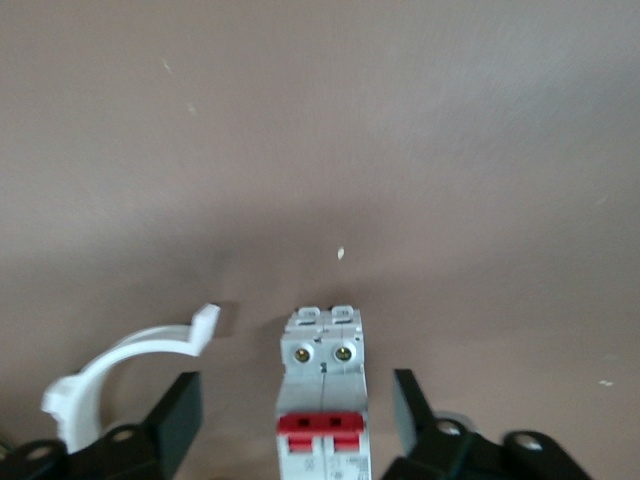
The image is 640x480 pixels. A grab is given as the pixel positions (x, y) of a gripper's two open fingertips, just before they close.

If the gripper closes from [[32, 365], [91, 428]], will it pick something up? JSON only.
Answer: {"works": false, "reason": "finger_hits_object"}

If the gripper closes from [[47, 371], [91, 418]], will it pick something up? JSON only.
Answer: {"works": false, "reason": "finger_hits_object"}

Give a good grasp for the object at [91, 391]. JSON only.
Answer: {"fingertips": [[103, 327], [144, 370]]}

